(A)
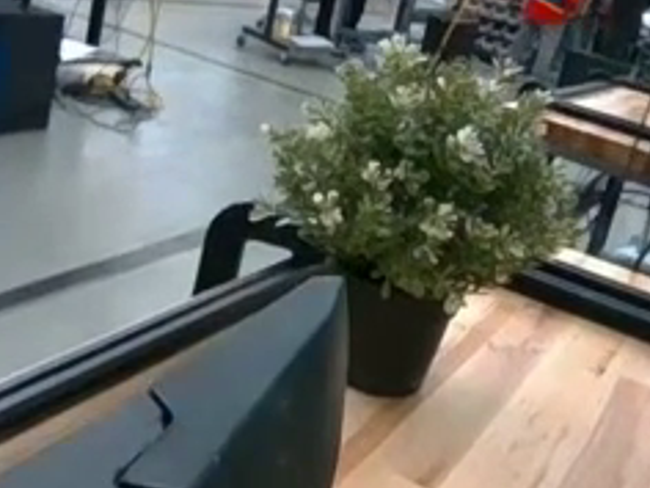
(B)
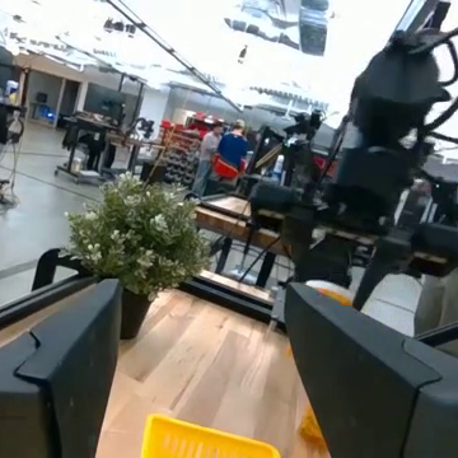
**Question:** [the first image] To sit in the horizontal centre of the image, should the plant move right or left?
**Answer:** left

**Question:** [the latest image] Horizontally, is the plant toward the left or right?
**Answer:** left

